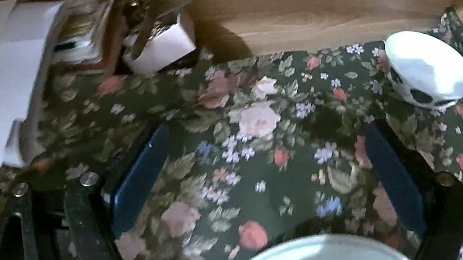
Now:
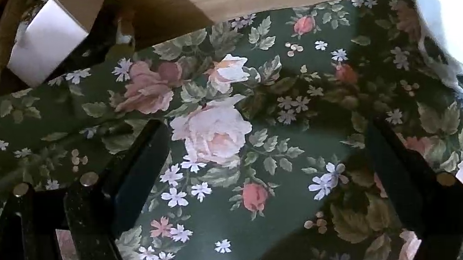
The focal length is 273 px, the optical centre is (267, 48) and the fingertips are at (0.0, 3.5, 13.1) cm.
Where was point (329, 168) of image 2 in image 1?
[327, 145]
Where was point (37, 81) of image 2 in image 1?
[146, 73]
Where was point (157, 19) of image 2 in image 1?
[218, 49]
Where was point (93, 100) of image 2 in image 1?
[189, 88]
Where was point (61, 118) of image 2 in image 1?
[166, 97]
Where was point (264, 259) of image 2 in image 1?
[286, 196]
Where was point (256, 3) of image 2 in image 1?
[284, 46]
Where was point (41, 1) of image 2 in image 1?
[163, 22]
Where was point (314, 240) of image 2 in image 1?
[318, 187]
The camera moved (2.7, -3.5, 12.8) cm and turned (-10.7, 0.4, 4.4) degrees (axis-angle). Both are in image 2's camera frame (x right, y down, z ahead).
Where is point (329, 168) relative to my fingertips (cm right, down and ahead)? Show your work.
Match in image 1: (327, 145)
Lens distortion: large, but it has little effect on this depth
Corrected for the turn = (327, 145) rotated by (10.7, -0.4, -4.4) degrees = (327, 86)
Shift in y = 86 − 168 = -82 px
Pixels from centre = 86 − 48 = 38 px
Depth = (focal length × move down − pixels from centre × move ahead) / shift = (273 × (-3.5) − 38 × 12.8) / (-82) = (-955.5 − 486.4) / (-82) = -1441.9 / (-82) = 17.6 cm
Right of the camera ≈ 4.4 cm
Down from the camera ≈ 8.5 cm
Offset = (right, down, depth) − fingertips = (4.4, 8.5, 17.6) − (0.0, 3.5, 13.1) = (4.4, 5.0, 4.5) cm
Would closing now pinch that exact spot? no
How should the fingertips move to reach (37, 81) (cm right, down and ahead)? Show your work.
Match in image 1: (146, 73)
Lens distortion: too large to triangulate
Depth ≈ 13.2 cm
Right of the camera ≈ -15.3 cm
Down from the camera ≈ 2.2 cm
Offset = (right, down, depth) − fingertips = (-15.3, 2.2, 13.2) − (0.0, 3.5, 13.1) = (-15.3, -1.3, 0.1) cm
Would closing now pinch that exact spot? no
